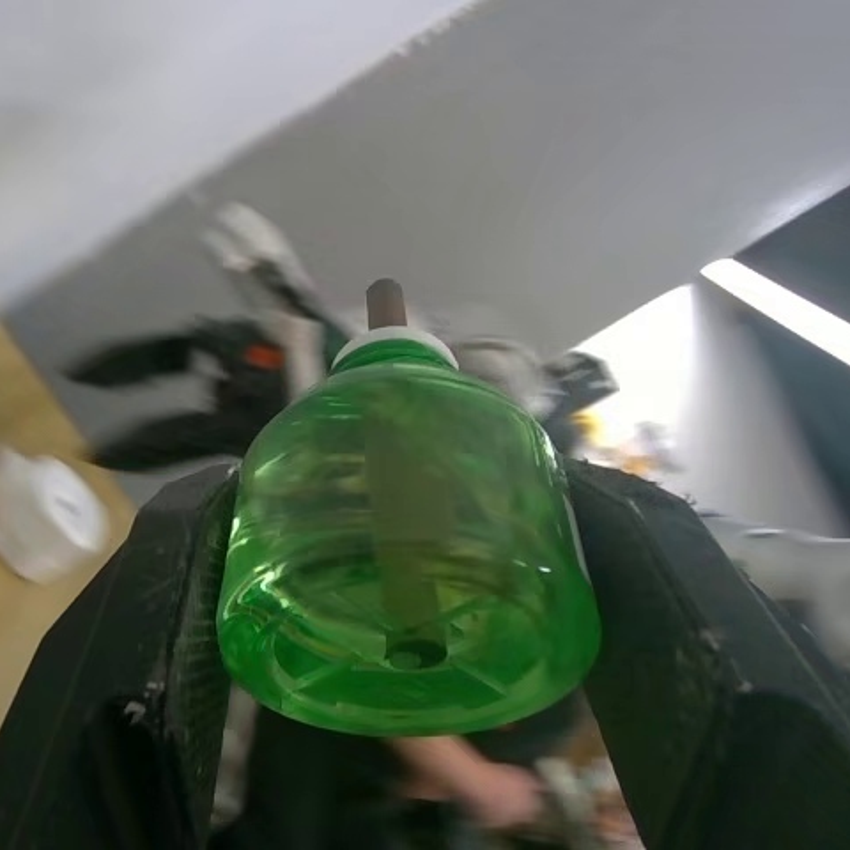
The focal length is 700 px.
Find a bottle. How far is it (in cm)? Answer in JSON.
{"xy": [409, 592], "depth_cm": 7.3}
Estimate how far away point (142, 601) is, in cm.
6.8
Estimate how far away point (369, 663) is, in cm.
8.0
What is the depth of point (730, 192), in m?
0.885
